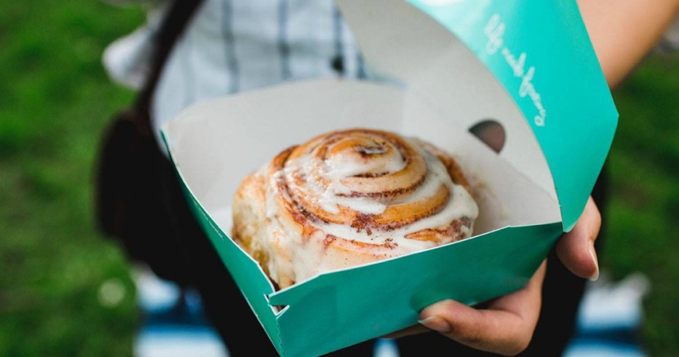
Compute the depth of the cinnamon roll at pixel (349, 204) in camera coordinates. Tell me briefly.
About 409 millimeters.

Guess the length of the cinnamon roll at pixel (349, 204). Tell me briefly.
100 millimeters.

